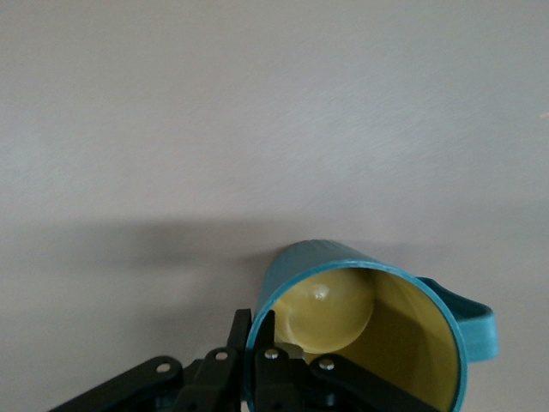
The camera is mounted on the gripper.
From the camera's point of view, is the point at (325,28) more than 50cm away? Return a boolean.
False
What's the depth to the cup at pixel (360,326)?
Around 19.4cm
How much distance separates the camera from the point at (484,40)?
Around 20.3cm
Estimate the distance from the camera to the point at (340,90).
Around 20.5cm
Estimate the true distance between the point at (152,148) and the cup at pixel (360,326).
Around 16.6cm
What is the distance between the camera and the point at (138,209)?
Around 20.8cm
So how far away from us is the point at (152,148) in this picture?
Around 20.6cm
